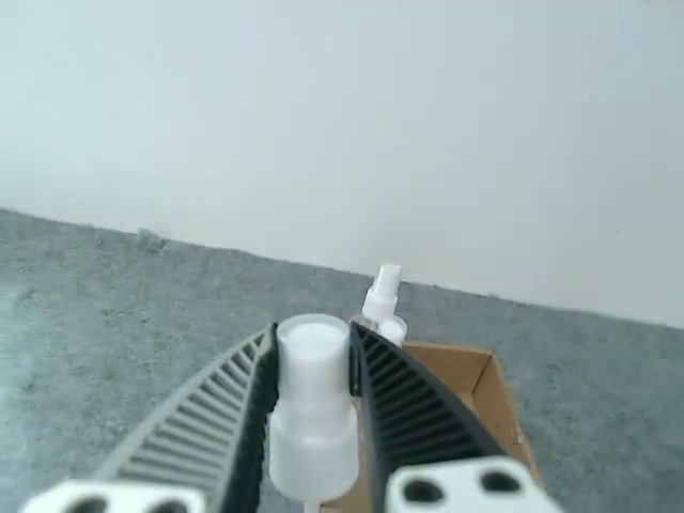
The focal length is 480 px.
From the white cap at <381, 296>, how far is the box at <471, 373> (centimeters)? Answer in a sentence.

The distance from the white cap at <381, 296> to the box at <471, 373> is 15.3 centimeters.

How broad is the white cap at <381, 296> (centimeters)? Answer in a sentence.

The width across the white cap at <381, 296> works out to 2.0 centimeters.

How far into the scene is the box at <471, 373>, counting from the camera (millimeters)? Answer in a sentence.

Relative to the camera, the box at <471, 373> sits at a depth of 435 millimeters.

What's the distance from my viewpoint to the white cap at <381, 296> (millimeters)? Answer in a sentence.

The white cap at <381, 296> is at a depth of 339 millimeters.

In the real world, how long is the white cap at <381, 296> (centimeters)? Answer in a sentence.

The longest visible dimension of the white cap at <381, 296> is 4.2 centimeters.

